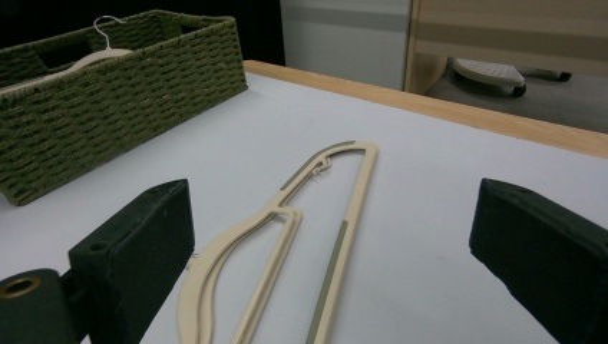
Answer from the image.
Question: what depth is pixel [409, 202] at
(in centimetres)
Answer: I'd estimate 31.1 cm.

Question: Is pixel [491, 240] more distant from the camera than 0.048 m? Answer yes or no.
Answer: yes

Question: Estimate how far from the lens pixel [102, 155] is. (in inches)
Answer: The depth is 16.3 in.

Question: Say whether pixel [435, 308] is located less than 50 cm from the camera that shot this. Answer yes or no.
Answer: yes

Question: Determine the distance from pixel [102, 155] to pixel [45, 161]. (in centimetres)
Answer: 6.0 cm

